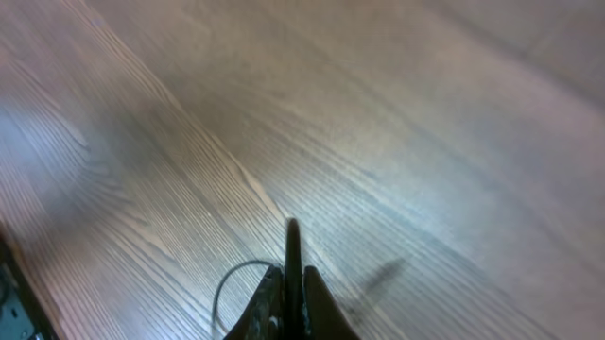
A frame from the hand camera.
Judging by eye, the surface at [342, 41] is 47.5 cm from the camera.
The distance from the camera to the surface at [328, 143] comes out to 44.1 cm.
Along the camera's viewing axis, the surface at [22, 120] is 55.9 cm out.
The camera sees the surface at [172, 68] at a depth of 52.3 cm.
